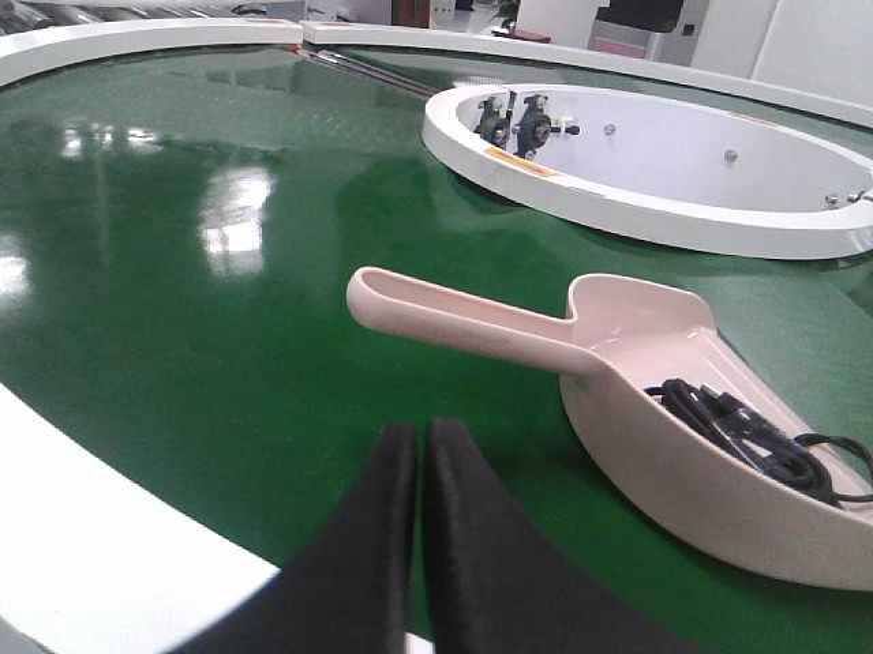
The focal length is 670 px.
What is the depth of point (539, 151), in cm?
111.4
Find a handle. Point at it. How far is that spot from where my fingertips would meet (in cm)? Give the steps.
Where the fingertips would meet: at (419, 467), depth ≈ 12.0 cm
Handle: at (392, 303), depth ≈ 27.7 cm
Forward = object depth - fingertip depth = 27.7 - 12.0 = 15.7 cm
Right of the fingertips ≈ -1.1 cm
Down from the fingertips ≈ -2.9 cm
Distance = √(forward² + right² + down²) = √(15.7² + (-1.1)² + (-2.9)²) = 16.0 cm
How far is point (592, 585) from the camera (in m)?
0.07
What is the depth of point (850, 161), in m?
0.90
